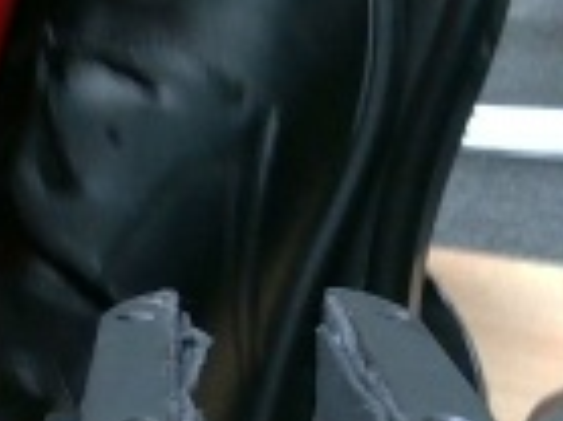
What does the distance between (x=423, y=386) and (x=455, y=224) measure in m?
1.24

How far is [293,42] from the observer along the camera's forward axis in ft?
0.81

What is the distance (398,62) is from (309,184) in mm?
45

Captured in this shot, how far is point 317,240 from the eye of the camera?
0.826ft

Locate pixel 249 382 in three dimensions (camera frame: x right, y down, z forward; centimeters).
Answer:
(-0.9, 4.8, 24.2)

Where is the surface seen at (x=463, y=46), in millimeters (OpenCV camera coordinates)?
(52, -47, 272)

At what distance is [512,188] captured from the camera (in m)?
1.31

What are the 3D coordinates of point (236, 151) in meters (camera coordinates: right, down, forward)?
(-0.013, -0.015, 0.241)

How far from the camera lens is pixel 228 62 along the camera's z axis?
9.60 inches

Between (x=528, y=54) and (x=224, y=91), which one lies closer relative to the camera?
(x=224, y=91)

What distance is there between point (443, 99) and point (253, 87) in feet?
0.20

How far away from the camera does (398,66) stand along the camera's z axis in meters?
0.26

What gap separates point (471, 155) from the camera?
1.38 meters

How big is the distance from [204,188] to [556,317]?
23.6 cm

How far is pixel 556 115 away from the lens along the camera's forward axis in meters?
1.37

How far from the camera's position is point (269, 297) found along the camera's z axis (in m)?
0.24

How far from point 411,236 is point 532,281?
186 mm

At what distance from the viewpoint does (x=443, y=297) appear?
0.43 metres

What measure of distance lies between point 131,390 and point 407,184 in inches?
7.60
